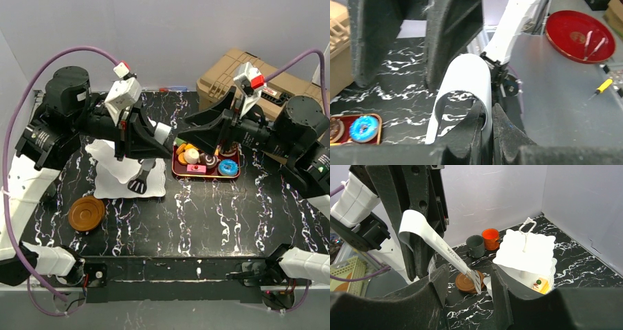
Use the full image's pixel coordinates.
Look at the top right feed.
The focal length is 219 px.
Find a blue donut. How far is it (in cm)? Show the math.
Position in the image: (363, 127)
Edge pixels: (349, 129), (378, 129)
Size in the image = 378 - 349 = 29 px
Physical size: about 6.9 cm
Distance = focal length * physical size / size in the image = 219 * 6.9 / 29 = 52.1 cm
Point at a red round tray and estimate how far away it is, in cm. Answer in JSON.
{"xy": [579, 36], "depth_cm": 91.7}
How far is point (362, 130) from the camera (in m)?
0.547
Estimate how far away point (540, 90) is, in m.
0.739
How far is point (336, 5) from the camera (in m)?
0.530
